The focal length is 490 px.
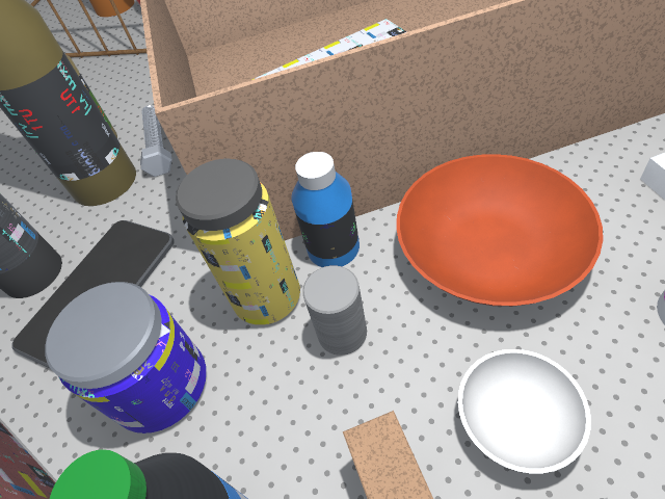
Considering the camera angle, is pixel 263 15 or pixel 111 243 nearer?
pixel 111 243

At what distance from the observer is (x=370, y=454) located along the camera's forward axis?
0.947 ft

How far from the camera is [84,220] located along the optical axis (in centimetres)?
53.5

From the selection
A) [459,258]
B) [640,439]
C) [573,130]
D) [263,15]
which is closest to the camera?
[640,439]

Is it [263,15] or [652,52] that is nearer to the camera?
[652,52]

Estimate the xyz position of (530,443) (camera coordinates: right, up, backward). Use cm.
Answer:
(13.4, -13.1, -33.2)

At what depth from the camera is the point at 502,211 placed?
1.494ft

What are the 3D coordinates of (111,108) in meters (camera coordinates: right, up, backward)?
(-0.298, 0.190, -0.663)

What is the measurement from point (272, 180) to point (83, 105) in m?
0.22

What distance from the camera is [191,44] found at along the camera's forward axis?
0.70 m

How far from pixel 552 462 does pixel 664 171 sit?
0.917 feet

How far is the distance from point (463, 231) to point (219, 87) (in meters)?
0.39

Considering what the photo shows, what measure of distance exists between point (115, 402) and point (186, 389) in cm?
5.3

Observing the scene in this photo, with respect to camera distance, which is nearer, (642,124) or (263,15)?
(642,124)

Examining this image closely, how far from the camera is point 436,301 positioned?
41.2 centimetres

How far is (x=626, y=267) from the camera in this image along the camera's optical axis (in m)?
0.41

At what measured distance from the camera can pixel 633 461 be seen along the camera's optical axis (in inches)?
12.60

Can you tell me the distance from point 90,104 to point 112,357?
0.981ft

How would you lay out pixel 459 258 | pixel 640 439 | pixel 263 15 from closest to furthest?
1. pixel 640 439
2. pixel 459 258
3. pixel 263 15

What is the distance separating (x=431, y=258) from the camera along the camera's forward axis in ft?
1.40

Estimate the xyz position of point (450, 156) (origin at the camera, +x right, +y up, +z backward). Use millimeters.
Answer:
(110, 87, -460)

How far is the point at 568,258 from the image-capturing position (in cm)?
40.0

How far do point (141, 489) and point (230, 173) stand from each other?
207mm
